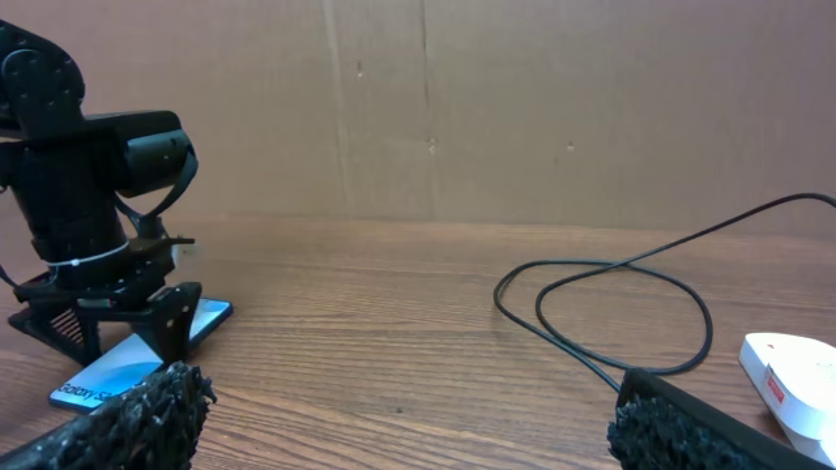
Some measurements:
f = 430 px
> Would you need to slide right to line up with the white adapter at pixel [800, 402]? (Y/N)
Y.
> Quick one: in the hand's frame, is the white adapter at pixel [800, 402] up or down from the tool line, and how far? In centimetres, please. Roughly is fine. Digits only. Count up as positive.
-12
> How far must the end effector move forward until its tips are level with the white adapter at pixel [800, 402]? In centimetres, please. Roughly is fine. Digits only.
12
